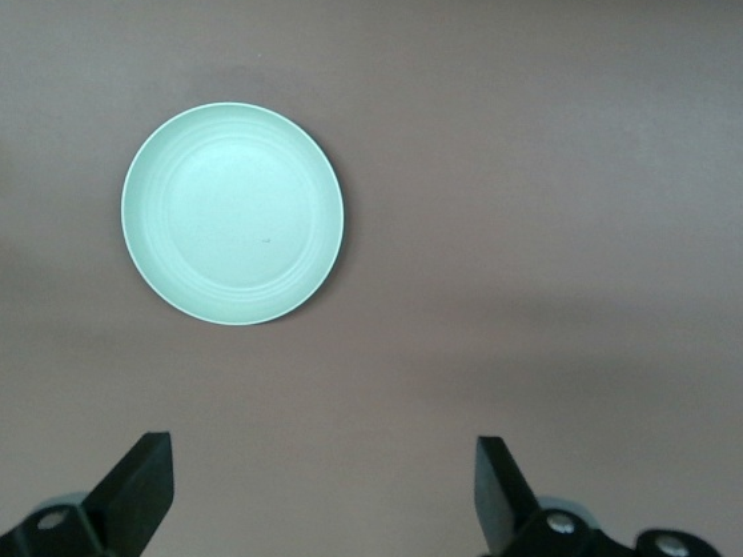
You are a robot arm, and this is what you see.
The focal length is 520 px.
gripper to the pale green plate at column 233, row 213 move?? left right up down fwd back
=> 12.2 cm to the left, then 6.3 cm up, then 39.0 cm forward
